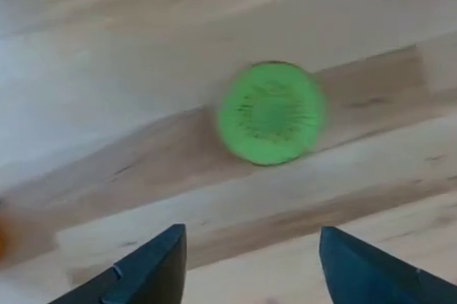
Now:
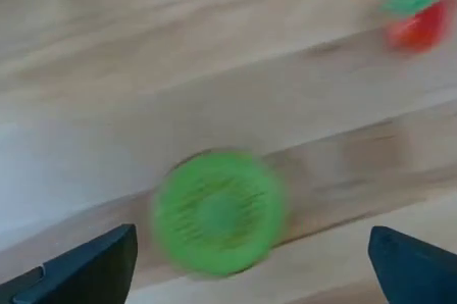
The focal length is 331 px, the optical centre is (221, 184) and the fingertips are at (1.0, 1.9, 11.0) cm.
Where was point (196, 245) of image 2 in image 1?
[253, 138]
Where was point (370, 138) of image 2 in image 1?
[395, 61]
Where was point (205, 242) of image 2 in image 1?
[260, 136]
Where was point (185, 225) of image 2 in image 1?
[244, 123]
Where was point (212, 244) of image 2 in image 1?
[266, 138]
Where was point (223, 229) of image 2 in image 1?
[275, 126]
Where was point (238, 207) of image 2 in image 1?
[287, 111]
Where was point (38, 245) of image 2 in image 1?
[116, 152]
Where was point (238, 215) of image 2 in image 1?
[287, 117]
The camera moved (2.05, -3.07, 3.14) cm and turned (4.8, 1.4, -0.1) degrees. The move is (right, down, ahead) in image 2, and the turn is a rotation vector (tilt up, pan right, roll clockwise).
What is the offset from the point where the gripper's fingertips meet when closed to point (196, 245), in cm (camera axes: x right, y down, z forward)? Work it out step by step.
Match in image 1: (253, 138)
Lens distortion: small
With the camera's turn undone = (253, 138) rotated by (-4.8, -1.4, 0.1) degrees = (245, 166)
Disparity in y = 166 - 245 = -79 px
Pixels from centre = 166 - 184 = -18 px
Depth = (focal length * move down - pixels from centre * move ahead) / disparity = (331 * (-3.07) - (-18) * 3.14) / (-79) = (-1016.17 - (-56.52)) / (-79) = -959.65 / (-79) = 12.1 cm
Right of the camera = (x - centre x) * depth / focal length = (196 - 221) * 12.1 / 331 = -0.9 cm
Down from the camera = (y - centre y) * depth / focal length = (245 - 184) * 12.1 / 331 = 2.2 cm
From the fingertips = (right, down, depth) - fingertips = (-0.9, 2.2, 12.1) - (1.0, 1.9, 11.0) = (-1.9, 0.3, 1.1) cm
Between the fingers? maybe
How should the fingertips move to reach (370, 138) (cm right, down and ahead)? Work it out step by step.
Match in image 1: (395, 61)
Lens distortion: small
With the camera's turn undone = (395, 61) rotated by (-4.8, -1.4, 0.1) degrees = (381, 93)
Disparity in y = 93 - 138 = -45 px
Pixels from centre = 93 - 184 = -91 px
Depth = (focal length * move down - pixels from centre * move ahead) / disparity = (331 * (-3.07) - (-91) * 3.14) / (-45) = (-1016.17 - (-285.74)) / (-45) = -730.43 / (-45) = 16.2 cm
Right of the camera = (x - centre x) * depth / focal length = (370 - 221) * 16.2 / 331 = 7.3 cm
Down from the camera = (y - centre y) * depth / focal length = (138 - 184) * 16.2 / 331 = -2.3 cm
From the fingertips = (right, down, depth) - fingertips = (7.3, -2.3, 16.2) - (1.0, 1.9, 11.0) = (6.3, -4.2, 5.2) cm
Between the fingers? no
